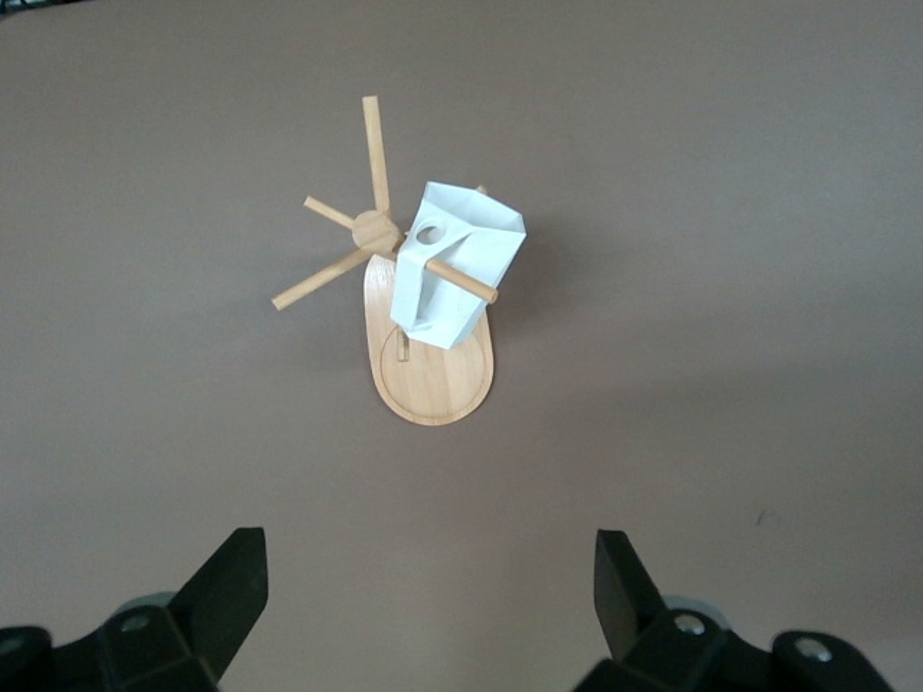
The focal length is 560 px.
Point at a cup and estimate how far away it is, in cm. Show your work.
Position in the image: (465, 263)
Opposite edges: (422, 342), (482, 194)
Span in the image = √((482 - 422)² + (342 - 194)²) = 160 px
True span ≈ 11.7 cm
Distance from the camera = focal length × true span / span in the image = 560 × 11.7 / 160 = 41.0 cm
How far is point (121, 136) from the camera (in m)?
0.620
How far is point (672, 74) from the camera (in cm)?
60.3
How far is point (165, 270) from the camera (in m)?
0.634
